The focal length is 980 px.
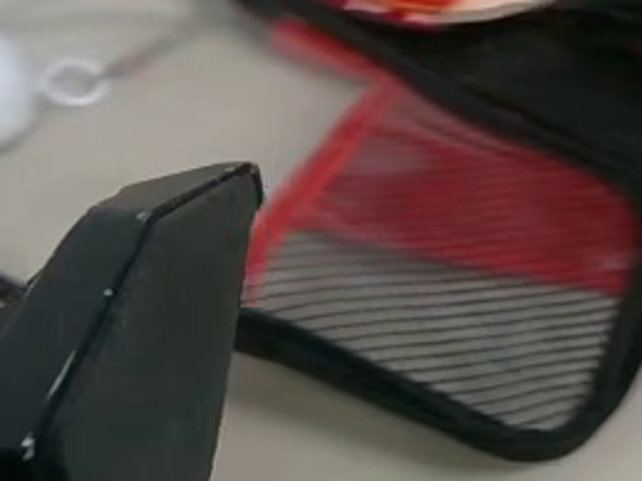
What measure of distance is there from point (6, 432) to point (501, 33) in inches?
13.98

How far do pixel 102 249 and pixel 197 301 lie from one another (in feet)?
0.043

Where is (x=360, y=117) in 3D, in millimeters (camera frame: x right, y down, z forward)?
(15, -46, 366)

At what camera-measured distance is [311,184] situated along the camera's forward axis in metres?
0.341

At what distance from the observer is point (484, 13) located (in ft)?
1.264

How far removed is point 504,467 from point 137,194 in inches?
8.07

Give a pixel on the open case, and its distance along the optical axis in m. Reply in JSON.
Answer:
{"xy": [454, 259], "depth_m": 0.318}

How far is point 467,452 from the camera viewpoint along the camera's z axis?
0.275 meters

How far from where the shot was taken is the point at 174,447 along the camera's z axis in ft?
0.270

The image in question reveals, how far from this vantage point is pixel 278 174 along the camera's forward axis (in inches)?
14.08

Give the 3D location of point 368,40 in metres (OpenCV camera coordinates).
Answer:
(0.019, -0.081, 0.390)

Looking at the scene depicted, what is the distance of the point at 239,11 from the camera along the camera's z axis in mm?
432

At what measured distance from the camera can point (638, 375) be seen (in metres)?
0.288

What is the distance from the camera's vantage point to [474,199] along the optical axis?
33.6cm
